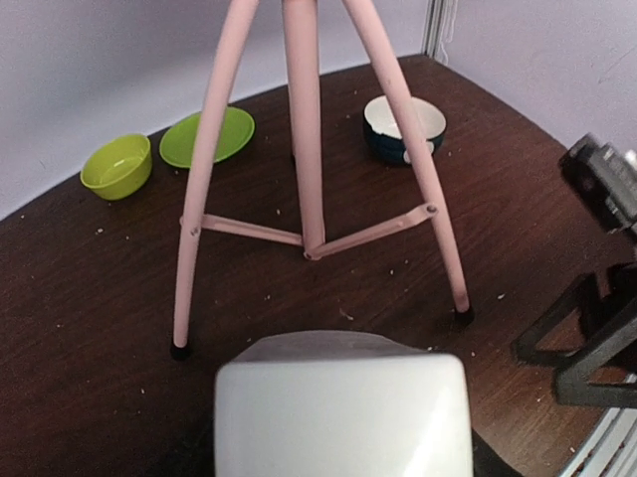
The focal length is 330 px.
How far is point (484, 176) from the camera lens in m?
0.437

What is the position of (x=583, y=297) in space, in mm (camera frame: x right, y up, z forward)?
(166, -32, 172)

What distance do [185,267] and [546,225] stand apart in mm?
431

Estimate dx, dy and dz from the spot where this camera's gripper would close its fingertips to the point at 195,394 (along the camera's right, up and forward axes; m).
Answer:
(-0.122, -0.081, 0.181)

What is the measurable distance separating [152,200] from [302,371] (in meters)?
0.434

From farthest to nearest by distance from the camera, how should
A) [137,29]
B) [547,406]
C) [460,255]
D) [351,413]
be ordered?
[137,29]
[460,255]
[547,406]
[351,413]

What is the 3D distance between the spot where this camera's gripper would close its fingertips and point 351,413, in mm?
43

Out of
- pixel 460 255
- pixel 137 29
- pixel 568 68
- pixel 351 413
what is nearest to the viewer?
pixel 351 413

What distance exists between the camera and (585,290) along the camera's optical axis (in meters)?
0.172

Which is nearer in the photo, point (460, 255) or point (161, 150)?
point (460, 255)

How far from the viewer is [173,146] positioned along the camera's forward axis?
1.517 ft

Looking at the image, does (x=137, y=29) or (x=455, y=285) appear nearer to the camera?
(x=455, y=285)

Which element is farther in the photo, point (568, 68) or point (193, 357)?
point (568, 68)

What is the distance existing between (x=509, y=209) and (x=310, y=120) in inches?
12.75

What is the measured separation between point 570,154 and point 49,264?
0.563 metres

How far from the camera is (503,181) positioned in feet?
1.416

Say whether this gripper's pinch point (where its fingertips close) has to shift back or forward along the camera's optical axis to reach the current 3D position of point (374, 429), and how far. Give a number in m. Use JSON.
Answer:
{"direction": "back", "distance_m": 0.038}

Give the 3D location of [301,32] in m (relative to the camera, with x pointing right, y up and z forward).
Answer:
(-0.014, 0.114, 0.152)

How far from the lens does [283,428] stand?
2.20 inches

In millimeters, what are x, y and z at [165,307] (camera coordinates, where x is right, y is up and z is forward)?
(-171, -63, 324)

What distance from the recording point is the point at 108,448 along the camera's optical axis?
0.235 metres

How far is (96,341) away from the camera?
29.7cm

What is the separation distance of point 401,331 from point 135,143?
44.4 cm

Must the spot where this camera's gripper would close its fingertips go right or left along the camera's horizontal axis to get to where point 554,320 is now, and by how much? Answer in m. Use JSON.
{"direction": "right", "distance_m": 0.143}

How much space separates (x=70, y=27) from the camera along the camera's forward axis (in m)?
0.322

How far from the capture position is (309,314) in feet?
1.058
